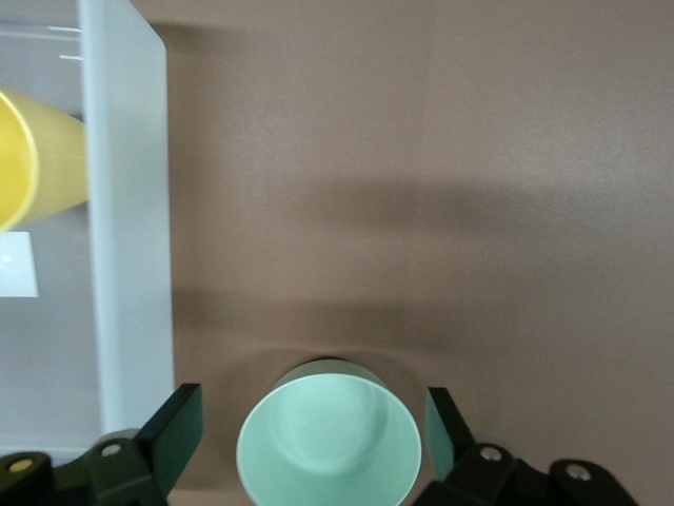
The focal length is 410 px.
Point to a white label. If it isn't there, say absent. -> 18,267
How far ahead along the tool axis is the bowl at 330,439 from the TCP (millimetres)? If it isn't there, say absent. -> 139
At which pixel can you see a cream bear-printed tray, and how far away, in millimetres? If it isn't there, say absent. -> absent
